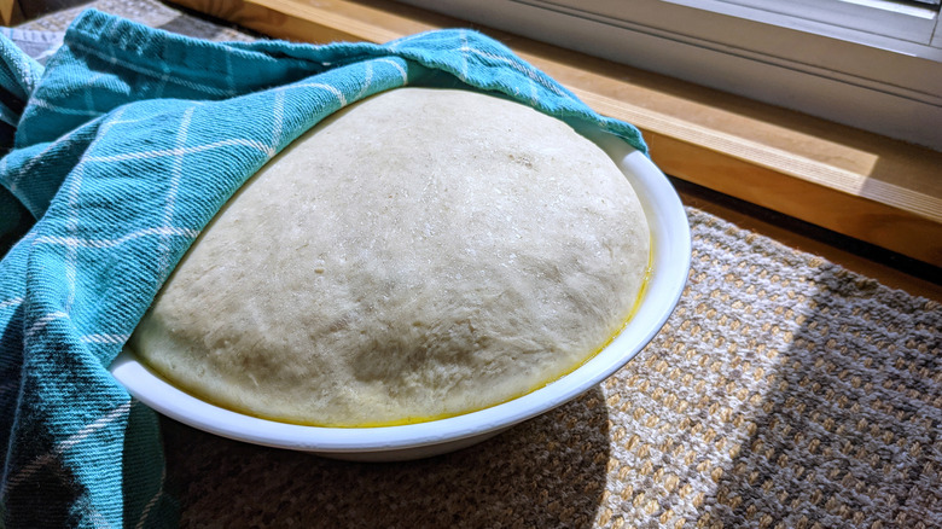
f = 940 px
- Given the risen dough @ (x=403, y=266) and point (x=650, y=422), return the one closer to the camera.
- The risen dough @ (x=403, y=266) sits closer.
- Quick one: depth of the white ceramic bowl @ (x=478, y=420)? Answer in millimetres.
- The white ceramic bowl @ (x=478, y=420) sits about 437 millimetres away.
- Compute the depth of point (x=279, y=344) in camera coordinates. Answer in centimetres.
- Depth: 45.8 centimetres.
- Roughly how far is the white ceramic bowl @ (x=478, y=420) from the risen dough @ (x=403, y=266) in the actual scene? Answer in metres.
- Just about 0.086 metres.
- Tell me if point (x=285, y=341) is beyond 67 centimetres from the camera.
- no
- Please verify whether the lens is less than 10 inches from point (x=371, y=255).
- no
